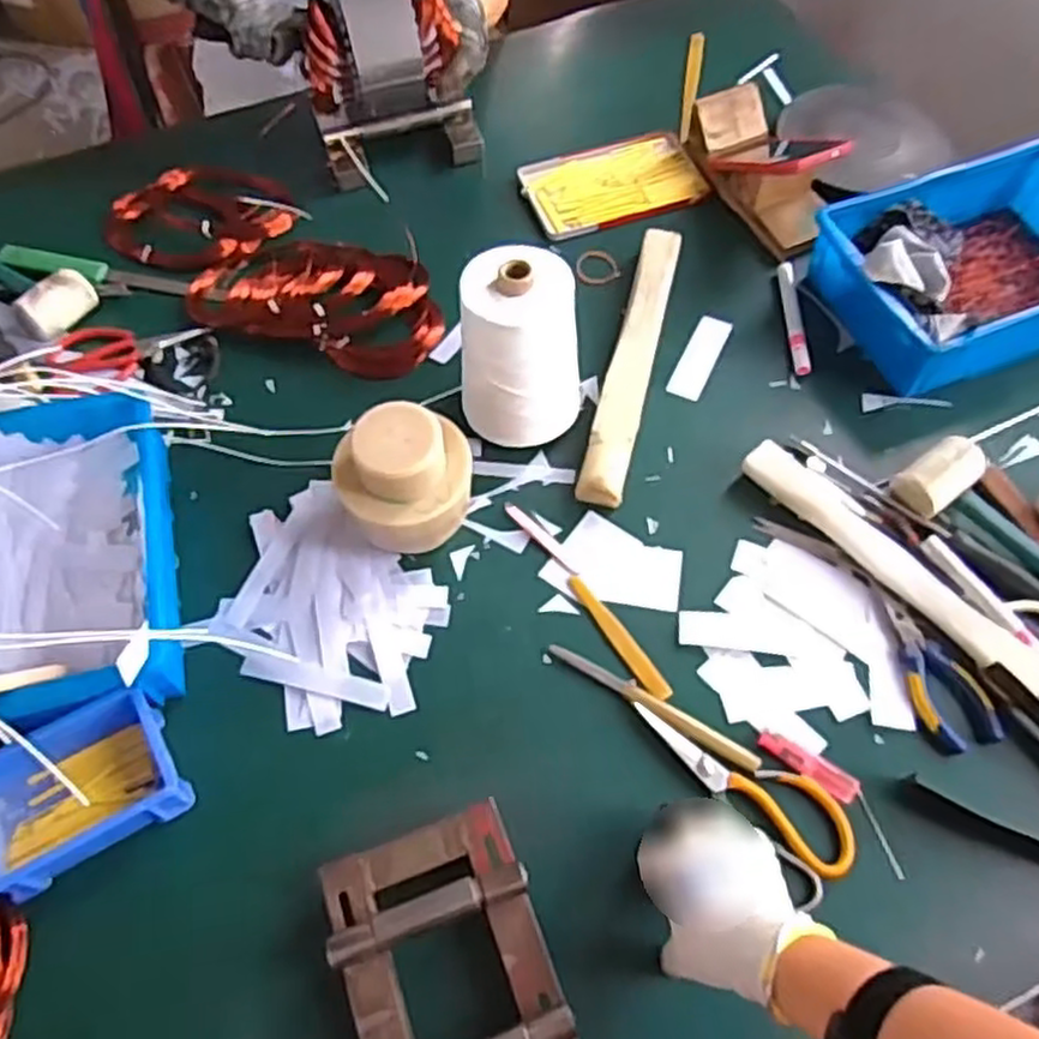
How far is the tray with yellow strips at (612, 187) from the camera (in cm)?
101.3
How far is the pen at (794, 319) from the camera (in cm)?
88.5
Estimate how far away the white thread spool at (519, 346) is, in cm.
76.4
